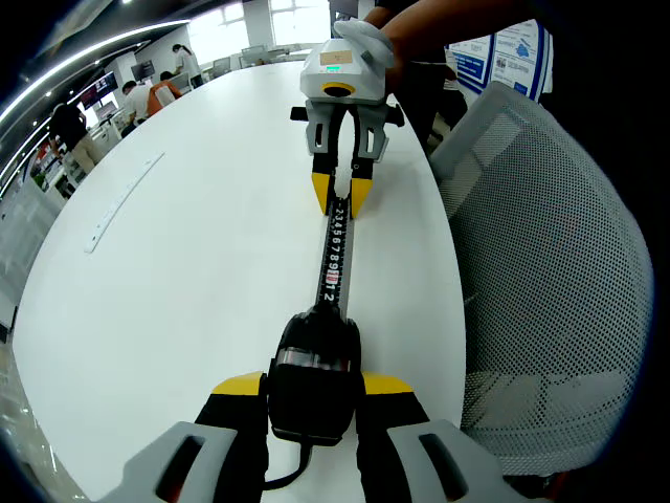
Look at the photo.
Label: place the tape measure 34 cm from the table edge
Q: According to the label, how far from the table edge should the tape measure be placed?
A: The label says it should be placed 34 cm from the table edge.
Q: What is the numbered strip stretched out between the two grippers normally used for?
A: It is normally used for measuring lengths.
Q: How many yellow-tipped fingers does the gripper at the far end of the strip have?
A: Two fingers
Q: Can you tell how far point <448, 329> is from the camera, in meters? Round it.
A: 0.18
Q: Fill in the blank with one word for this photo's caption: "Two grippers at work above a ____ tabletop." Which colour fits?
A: White
